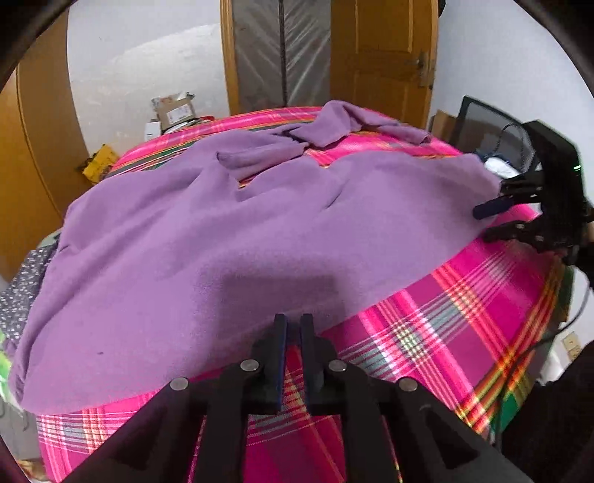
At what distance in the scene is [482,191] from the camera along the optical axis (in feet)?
0.811

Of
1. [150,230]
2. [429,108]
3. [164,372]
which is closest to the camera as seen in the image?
[164,372]

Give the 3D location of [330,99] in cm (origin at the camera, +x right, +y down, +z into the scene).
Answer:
(29.6, -131.7, 150.2)

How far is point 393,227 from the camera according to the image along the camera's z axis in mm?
185

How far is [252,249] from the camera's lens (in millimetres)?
163

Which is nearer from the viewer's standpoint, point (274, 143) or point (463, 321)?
point (463, 321)

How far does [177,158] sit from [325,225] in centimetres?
26.7

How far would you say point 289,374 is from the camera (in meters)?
0.113

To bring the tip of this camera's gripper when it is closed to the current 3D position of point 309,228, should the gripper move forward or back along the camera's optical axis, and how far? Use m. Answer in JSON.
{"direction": "forward", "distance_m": 0.049}

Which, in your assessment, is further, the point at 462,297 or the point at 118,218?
the point at 118,218

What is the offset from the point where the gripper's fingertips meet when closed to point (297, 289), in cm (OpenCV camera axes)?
(0.2, -1.6, 1.6)

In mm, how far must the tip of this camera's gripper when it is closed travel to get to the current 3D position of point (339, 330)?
28

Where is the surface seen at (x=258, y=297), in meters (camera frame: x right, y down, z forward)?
(-0.023, 0.023, 0.142)

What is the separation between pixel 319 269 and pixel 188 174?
0.190m

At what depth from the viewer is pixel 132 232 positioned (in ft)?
0.580

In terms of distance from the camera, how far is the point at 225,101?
106.4 centimetres

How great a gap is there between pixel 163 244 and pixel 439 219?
0.256m

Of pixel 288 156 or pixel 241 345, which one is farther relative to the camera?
pixel 288 156

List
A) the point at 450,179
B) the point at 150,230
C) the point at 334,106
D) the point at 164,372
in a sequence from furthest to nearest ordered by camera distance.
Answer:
the point at 334,106, the point at 450,179, the point at 150,230, the point at 164,372

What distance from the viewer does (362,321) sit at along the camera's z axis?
13.3 cm

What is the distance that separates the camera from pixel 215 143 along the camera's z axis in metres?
0.293

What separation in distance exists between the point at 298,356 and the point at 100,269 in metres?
0.183

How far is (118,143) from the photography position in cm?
92.4

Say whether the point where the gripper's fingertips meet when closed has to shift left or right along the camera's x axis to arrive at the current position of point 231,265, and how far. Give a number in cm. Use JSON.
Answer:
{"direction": "left", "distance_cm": 4.4}

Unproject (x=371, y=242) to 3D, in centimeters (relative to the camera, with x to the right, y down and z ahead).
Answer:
(6.1, -1.5, 17.3)

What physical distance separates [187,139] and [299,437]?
0.522 m

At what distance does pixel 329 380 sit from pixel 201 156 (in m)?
0.329
